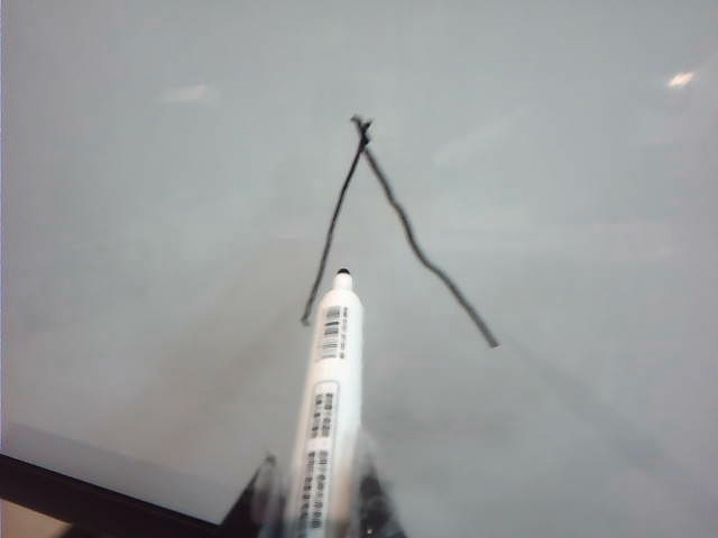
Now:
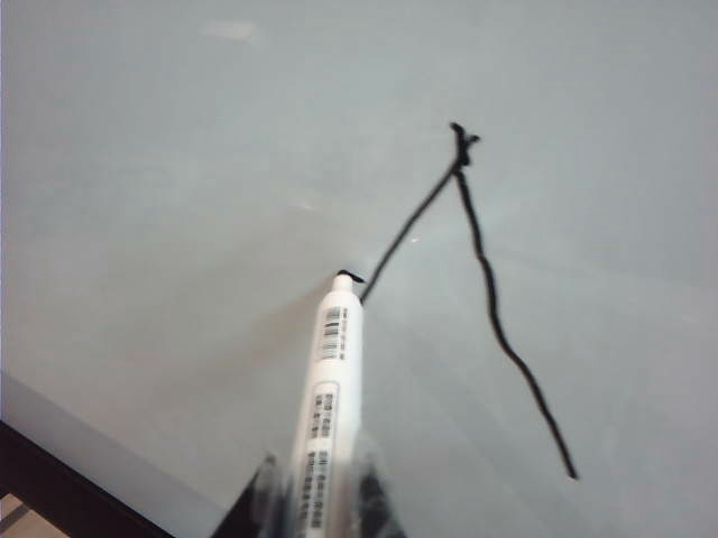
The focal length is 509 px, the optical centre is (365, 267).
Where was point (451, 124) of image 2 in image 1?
[351, 119]
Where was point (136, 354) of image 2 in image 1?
[164, 362]
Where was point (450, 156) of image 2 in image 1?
[355, 141]
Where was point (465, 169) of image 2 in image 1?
[368, 146]
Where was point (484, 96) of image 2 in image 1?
[365, 97]
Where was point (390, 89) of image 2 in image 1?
[305, 105]
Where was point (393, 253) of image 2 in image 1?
[337, 219]
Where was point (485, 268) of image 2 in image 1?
[399, 212]
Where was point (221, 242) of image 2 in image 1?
[214, 247]
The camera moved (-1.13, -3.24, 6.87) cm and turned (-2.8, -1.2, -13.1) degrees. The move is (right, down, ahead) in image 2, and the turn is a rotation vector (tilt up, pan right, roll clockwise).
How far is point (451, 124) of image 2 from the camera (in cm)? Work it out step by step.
In image 1: (351, 119)
Lens distortion: small
Corrected for the turn = (351, 119) rotated by (2.8, 1.2, 13.1) degrees = (399, 94)
Disparity in x = 399 − 451 = -52 px
Pixels from centre = 399 − 365 = 34 px
Depth = (focal length × move right − pixels from centre × move ahead) / disparity = (509 × (-1.13) − 34 × 6.87) / (-52) = (-575.17 − 233.58) / (-52) = -808.75 / (-52) = 15.6 cm
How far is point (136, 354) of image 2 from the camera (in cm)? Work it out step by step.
In image 1: (164, 362)
Lens distortion: small
Corrected for the turn = (164, 362) rotated by (2.8, 1.2, 13.1) degrees = (164, 290)
Disparity in y = 290 − 354 = -64 px
Pixels from centre = 290 − 267 = 23 px
Depth = (focal length × move down − pixels from centre × move ahead) / disparity = (509 × (-3.24) − 23 × 6.87) / (-64) = (-1649.16 − 158.01) / (-64) = -1807.17 / (-64) = 28.2 cm
